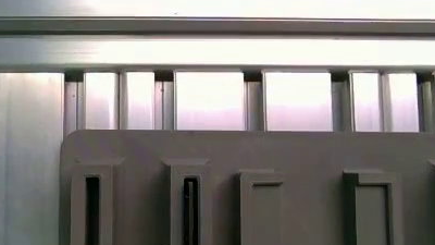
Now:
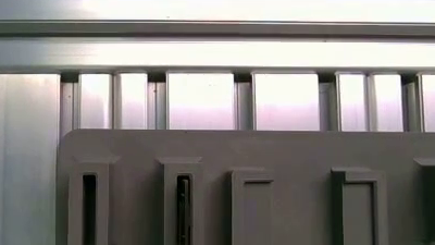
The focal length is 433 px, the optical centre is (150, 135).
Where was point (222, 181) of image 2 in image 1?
[230, 183]
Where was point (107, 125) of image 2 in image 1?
[112, 126]
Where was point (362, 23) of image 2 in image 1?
[375, 20]
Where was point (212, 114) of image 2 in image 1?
[221, 114]
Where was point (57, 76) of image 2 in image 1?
[60, 75]
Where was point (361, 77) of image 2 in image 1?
[375, 76]
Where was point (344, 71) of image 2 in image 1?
[357, 69]
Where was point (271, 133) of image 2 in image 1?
[281, 134]
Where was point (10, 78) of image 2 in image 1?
[12, 77]
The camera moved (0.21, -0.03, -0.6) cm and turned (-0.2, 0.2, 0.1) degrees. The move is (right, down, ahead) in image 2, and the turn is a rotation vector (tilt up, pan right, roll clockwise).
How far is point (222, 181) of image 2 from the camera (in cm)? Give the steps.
Match in image 1: (230, 183)
Lens distortion: small
With the camera's turn undone = (230, 183) rotated by (0.2, -0.2, -0.1) degrees = (228, 181)
Disparity in x = 228 - 222 = 6 px, too small to triangulate
Depth ≈ 18.7 cm
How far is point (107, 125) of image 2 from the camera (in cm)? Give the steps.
Match in image 1: (112, 126)
Lens distortion: small
With the camera's turn undone = (112, 126) rotated by (0.2, -0.2, -0.1) degrees = (110, 125)
Disparity in x = 110 - 107 = 3 px, too small to triangulate
Depth ≈ 19.3 cm
